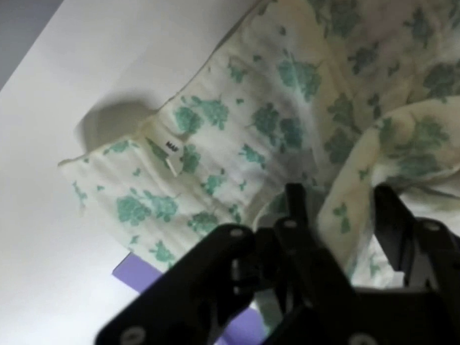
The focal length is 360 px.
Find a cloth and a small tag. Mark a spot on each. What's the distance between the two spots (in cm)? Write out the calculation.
Cloth: pixel (350, 96), depth ≈ 15.3 cm
Small tag: pixel (156, 132), depth ≈ 16.7 cm
Difference across the image ≈ 8.7 cm
Depth difference = 16.7 − 15.3 = 1.4 cm
Straight-line distance = √(difference across the image² + depth difference²) = √(8.7² + 1.4²) = 8.8 cm
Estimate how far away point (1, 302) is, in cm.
25.4
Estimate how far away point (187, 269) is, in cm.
10.1
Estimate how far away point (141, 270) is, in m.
0.225
